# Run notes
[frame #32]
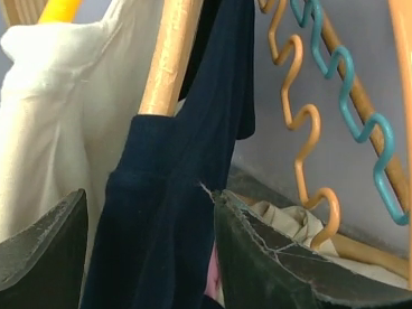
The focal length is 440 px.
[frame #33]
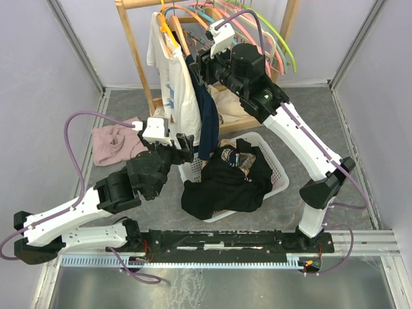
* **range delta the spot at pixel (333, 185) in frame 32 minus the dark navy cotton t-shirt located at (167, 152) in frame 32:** 17 inches.
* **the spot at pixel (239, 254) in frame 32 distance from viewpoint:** 4 inches.
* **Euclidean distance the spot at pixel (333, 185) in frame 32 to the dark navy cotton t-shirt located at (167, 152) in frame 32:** 18 inches.
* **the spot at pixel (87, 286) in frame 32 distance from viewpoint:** 6 inches.
